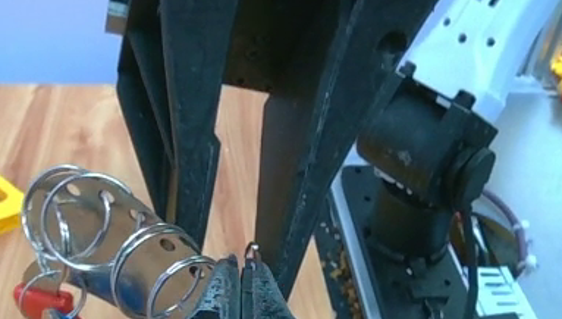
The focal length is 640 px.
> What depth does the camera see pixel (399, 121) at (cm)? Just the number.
43.9
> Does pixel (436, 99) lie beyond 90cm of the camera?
no
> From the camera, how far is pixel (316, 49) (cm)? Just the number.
16.9
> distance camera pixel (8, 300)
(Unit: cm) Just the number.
44.2
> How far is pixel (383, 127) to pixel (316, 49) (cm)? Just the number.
28.2
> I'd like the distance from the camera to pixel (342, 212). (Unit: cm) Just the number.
55.6
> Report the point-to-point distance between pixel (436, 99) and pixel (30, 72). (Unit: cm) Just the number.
50.1
